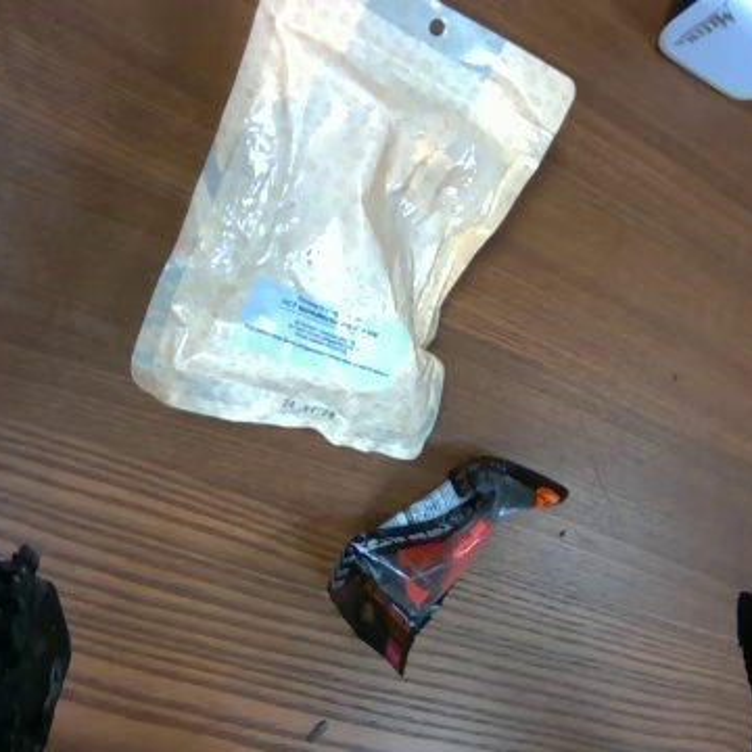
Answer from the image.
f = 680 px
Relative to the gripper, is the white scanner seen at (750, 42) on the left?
nope
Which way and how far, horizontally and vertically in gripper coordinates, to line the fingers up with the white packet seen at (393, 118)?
It's 0.9 centimetres left and 4.1 centimetres up.
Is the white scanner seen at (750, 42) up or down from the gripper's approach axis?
It's up in the gripper's frame.
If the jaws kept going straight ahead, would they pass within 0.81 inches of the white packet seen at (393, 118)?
nope
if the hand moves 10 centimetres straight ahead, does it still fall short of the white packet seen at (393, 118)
yep
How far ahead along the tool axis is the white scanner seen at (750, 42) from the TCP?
Still 36.3 centimetres.
